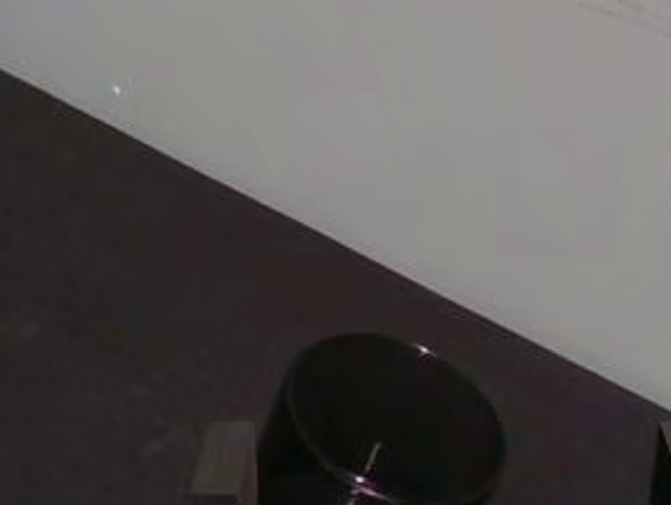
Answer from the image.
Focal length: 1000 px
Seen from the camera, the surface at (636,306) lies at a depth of 17 in.
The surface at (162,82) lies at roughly 19 in from the camera.
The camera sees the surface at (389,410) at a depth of 13 in.
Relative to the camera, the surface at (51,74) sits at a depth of 19 in.
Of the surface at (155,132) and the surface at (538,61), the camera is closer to the surface at (538,61).
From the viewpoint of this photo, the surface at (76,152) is 18 in away.
